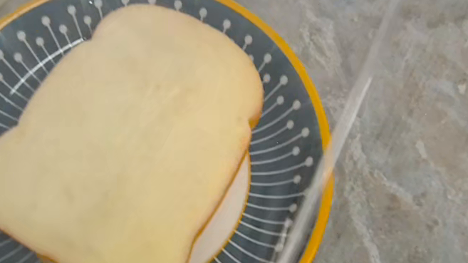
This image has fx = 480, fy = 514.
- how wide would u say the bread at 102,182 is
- Roughly 10.8 centimeters
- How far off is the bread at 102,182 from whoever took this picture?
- Roughly 22.2 centimeters
